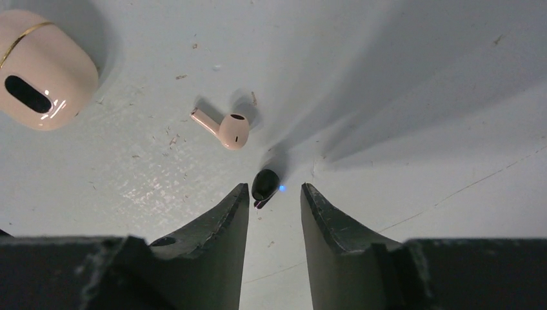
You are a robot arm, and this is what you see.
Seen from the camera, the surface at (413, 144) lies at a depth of 14.4 centimetres.
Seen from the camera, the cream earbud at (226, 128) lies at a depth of 13.8 centimetres.
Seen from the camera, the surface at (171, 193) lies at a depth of 18.1 centimetres.
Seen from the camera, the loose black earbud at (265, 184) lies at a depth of 15.6 centimetres.
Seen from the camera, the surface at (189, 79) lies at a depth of 13.6 centimetres.
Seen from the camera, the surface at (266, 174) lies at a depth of 15.8 centimetres.
